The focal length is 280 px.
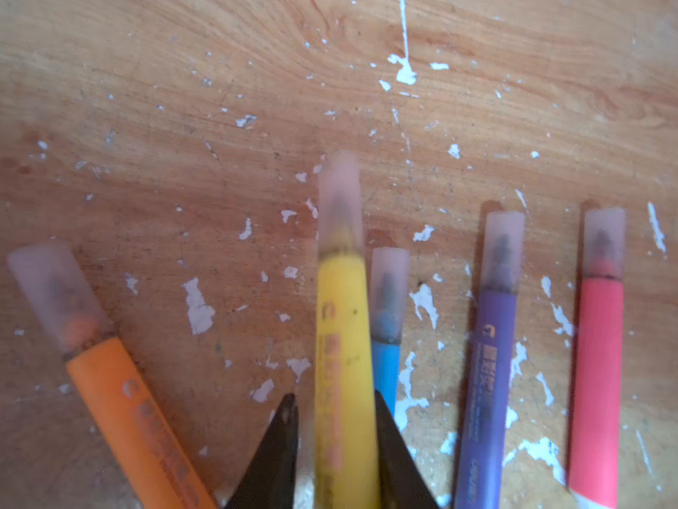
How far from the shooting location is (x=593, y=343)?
0.473 feet

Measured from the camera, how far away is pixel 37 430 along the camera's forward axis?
0.302 feet

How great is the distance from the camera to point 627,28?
0.623 feet

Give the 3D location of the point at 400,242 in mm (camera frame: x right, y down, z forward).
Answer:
(28, -5, 133)

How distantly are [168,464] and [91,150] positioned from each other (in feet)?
0.354

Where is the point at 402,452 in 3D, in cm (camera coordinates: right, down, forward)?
(1.5, 4.3, 6.9)

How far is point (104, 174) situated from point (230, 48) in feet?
0.234

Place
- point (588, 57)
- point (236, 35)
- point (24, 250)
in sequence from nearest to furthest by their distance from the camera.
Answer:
point (24, 250) < point (236, 35) < point (588, 57)

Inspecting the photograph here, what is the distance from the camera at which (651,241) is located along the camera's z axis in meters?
0.175

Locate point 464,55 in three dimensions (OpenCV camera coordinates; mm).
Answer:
(67, -99, 153)

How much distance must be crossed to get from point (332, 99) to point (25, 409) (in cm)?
15.8

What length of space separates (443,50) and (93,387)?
20.2 centimetres

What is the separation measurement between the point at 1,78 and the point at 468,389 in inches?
8.64

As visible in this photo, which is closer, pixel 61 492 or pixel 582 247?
pixel 61 492

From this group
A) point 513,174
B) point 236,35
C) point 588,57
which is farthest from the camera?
point 588,57

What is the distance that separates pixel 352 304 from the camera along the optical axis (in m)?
0.084

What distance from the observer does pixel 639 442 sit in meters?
0.158

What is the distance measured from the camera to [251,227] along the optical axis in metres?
0.115

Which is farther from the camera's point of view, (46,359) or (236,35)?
(236,35)

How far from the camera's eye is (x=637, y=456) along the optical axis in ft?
0.514

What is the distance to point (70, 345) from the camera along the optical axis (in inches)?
3.35

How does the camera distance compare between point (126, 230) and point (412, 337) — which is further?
point (412, 337)

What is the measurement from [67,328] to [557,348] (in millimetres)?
205
